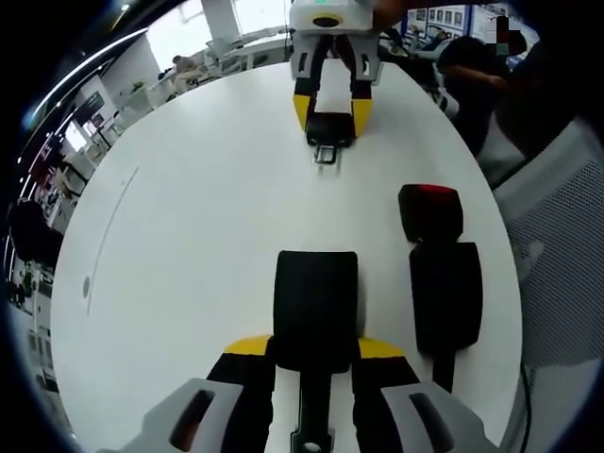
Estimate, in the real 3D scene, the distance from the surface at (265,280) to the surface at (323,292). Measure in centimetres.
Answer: 6.5
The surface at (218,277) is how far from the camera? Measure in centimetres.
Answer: 16.1
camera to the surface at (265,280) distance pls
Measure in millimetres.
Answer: 157
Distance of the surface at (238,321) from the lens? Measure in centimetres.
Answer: 14.5
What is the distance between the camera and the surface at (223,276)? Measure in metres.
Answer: 0.162
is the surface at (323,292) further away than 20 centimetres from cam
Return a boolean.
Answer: false
